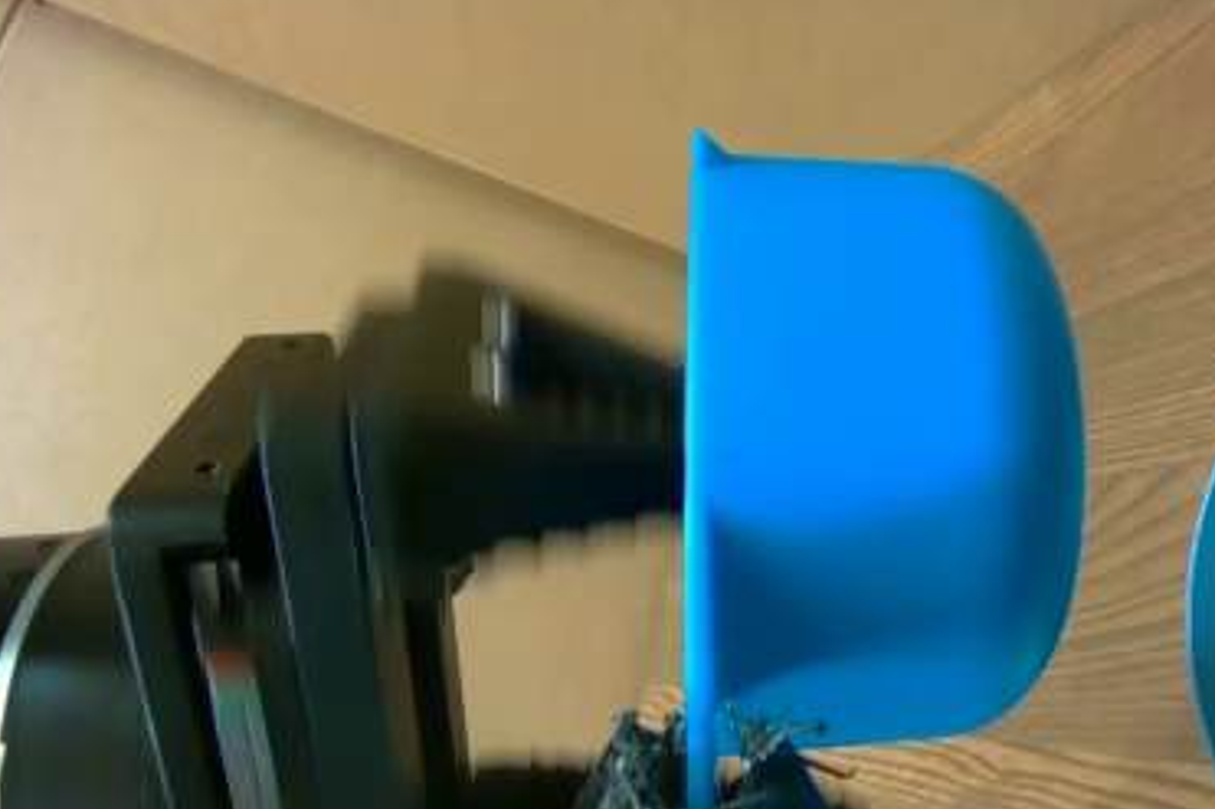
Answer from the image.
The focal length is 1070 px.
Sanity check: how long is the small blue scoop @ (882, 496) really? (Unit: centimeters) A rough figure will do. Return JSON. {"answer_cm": 6}
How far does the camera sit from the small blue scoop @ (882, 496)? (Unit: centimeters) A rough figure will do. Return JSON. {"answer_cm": 10}
